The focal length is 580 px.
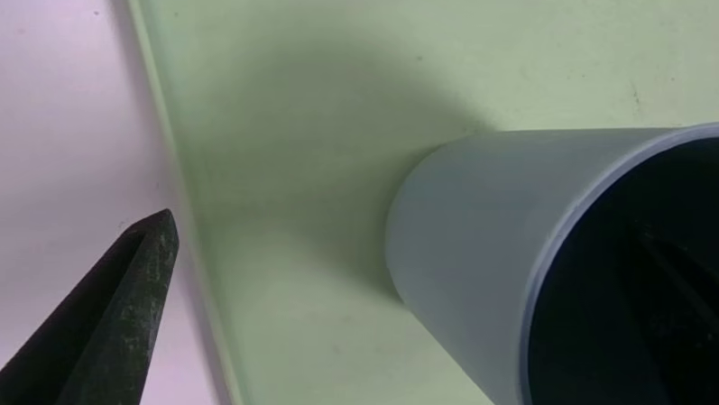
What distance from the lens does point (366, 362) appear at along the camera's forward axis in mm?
198

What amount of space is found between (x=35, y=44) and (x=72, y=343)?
117 mm

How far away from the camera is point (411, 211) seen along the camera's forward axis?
0.168 m

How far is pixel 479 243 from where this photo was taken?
0.378 ft

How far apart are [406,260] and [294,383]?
6.4 cm

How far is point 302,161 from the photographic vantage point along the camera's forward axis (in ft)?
0.608

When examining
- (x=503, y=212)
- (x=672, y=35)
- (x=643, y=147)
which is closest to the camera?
(x=643, y=147)

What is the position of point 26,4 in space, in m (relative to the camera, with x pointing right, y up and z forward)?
(-0.094, 0.055, 0.165)

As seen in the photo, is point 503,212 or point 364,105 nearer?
point 503,212

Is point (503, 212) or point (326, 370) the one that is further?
point (326, 370)

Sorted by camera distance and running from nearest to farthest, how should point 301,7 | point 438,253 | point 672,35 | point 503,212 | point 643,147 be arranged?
point 643,147 → point 503,212 → point 438,253 → point 301,7 → point 672,35

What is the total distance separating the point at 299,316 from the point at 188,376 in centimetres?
4.2

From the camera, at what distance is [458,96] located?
0.195m

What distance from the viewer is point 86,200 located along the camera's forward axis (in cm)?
17.4

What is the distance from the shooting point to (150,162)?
6.97 inches

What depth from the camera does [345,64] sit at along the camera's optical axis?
18.5 centimetres

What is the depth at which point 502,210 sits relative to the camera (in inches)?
4.41

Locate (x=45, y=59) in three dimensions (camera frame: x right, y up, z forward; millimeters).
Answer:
(-90, 41, 168)

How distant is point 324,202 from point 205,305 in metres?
0.051

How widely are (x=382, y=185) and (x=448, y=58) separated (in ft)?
0.151

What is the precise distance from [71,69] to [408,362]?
0.142 m

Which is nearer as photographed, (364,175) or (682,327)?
(682,327)

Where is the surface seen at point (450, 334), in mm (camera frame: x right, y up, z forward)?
(20, -30, 129)
